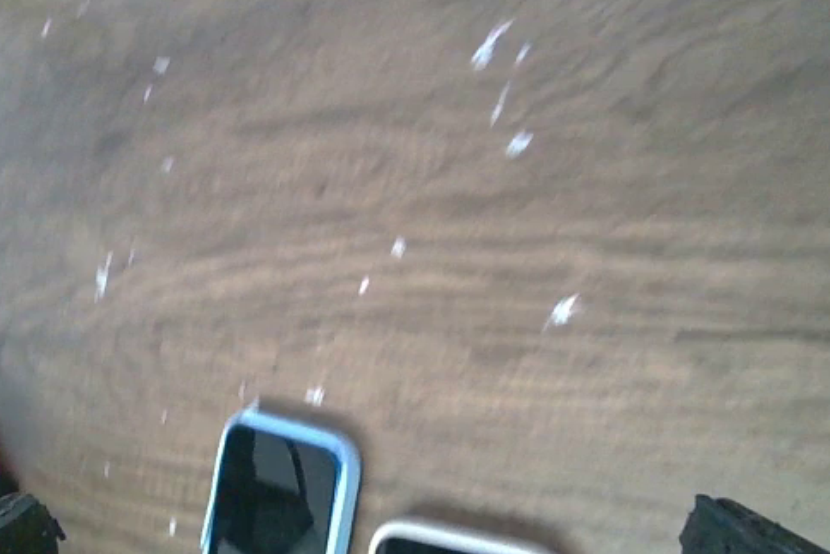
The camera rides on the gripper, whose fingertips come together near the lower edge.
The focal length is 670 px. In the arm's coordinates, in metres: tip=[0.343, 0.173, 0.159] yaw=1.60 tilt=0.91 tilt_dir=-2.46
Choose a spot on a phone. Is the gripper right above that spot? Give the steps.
Phone: at (280, 511)
Going straight down, the gripper lands at: (656, 496)
Error right in the image ≈ -0.148 m
Error up in the image ≈ -0.011 m
Image right, in the arm's axes = (cos(yaw), sin(yaw)) = (cos(1.60), sin(1.60)) = (-0.029, 1.000)
Image up, in the arm's axes = (-sin(yaw), cos(yaw)) = (-1.000, -0.029)
Move = error right * image right + error up * image up = -0.148 * (-0.029, 1.000) + (-0.011) * (-1.000, -0.029) = (0.015, -0.148) m
New position = tip + move = (0.343, 0.173) + (0.015, -0.148) = (0.358, 0.025) m
Distance to move = sqrt(0.015^2 + (-0.148)^2) = 0.149 m
Lined up (within 0.02 m)? 0.149 >= 0.02, so no
